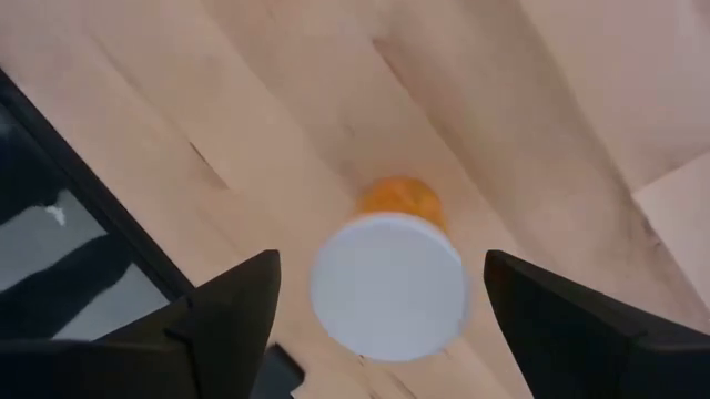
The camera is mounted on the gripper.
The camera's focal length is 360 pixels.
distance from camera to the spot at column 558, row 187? 14.5 centimeters.
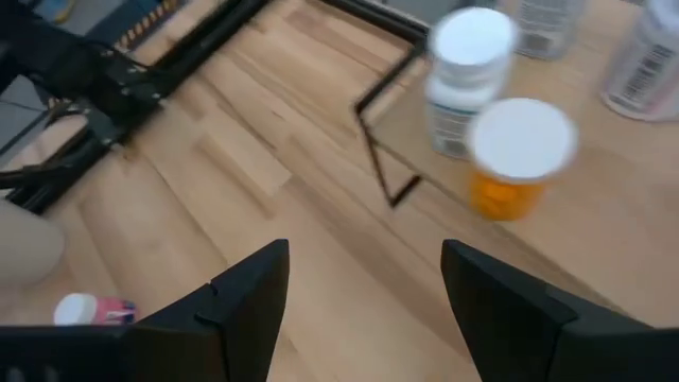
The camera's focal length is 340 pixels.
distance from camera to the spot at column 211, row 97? 56.4 centimeters.
